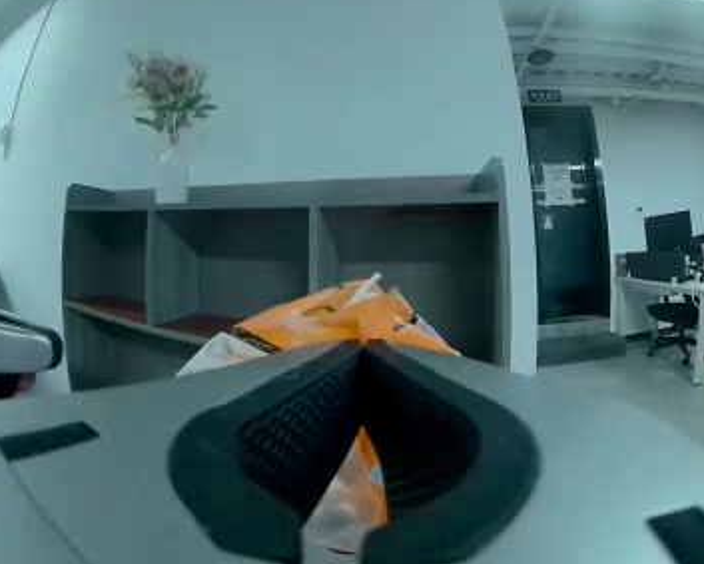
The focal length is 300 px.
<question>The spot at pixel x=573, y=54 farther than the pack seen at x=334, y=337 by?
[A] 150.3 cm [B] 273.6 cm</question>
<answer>[A] 150.3 cm</answer>
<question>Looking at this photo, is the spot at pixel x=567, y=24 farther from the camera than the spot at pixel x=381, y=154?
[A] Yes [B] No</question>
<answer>[A] Yes</answer>
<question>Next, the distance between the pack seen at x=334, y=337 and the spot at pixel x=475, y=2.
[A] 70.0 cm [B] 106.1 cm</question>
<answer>[A] 70.0 cm</answer>
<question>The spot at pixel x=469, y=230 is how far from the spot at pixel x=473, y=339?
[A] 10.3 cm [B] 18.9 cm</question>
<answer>[B] 18.9 cm</answer>
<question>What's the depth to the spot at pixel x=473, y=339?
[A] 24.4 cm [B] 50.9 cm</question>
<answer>[B] 50.9 cm</answer>
